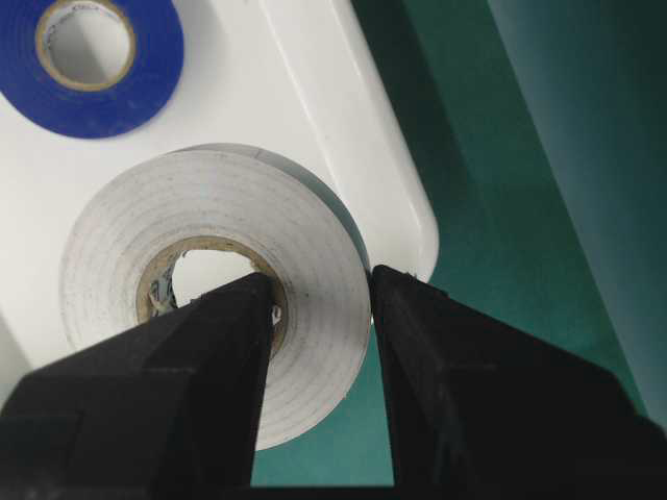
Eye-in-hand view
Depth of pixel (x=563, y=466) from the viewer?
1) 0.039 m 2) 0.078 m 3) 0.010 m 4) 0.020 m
2) 0.078 m

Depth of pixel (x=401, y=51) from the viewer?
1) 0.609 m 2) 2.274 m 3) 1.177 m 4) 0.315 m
4) 0.315 m

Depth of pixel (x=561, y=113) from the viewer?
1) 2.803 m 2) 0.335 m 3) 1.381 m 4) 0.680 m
2) 0.335 m

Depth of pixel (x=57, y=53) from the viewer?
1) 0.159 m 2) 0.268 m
2) 0.268 m

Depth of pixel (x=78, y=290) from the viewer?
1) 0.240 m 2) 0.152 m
2) 0.152 m

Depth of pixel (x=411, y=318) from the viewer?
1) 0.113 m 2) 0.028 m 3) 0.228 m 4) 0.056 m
1) 0.113 m

